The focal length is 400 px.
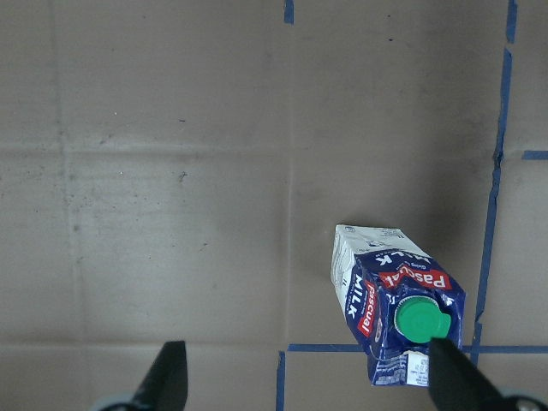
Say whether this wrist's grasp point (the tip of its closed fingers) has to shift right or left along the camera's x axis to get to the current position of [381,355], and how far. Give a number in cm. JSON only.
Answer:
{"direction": "right", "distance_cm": 6.2}

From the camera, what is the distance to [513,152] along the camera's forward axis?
0.439m

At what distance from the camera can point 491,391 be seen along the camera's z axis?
0.363 feet

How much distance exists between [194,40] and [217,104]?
69mm

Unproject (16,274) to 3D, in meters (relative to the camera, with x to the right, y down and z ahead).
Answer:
(-0.304, 0.079, 0.465)

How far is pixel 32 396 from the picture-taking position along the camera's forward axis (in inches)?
19.52

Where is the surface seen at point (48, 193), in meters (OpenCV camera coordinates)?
(-0.256, -0.015, 0.448)

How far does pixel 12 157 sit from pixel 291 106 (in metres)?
0.314

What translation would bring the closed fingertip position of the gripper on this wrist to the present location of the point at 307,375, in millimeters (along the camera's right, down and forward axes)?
(28, 150, 330)

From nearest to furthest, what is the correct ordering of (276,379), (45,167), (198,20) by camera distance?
(198,20) → (45,167) → (276,379)

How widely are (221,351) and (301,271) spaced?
141 millimetres

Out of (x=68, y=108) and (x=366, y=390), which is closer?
(x=68, y=108)

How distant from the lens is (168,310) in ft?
1.557

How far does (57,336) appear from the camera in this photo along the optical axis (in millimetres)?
480

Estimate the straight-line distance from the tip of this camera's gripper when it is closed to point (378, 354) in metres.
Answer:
0.140

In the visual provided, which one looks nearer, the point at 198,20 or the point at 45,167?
the point at 198,20

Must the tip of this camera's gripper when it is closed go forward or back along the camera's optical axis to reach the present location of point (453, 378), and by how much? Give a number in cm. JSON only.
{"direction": "back", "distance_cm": 3.6}

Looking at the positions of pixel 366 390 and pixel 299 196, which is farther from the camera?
pixel 366 390

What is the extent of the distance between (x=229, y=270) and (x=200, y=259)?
3.5 centimetres

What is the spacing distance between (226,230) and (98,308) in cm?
18.2

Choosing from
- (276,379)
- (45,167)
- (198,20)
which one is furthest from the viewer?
(276,379)

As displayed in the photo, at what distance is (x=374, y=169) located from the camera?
444 millimetres

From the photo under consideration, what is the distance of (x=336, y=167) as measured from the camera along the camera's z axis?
44.3 centimetres

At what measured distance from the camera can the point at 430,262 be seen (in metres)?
0.322

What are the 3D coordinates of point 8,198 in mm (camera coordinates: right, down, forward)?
(-302, -10, 448)

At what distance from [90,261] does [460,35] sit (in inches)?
18.86

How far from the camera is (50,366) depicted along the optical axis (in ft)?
1.601
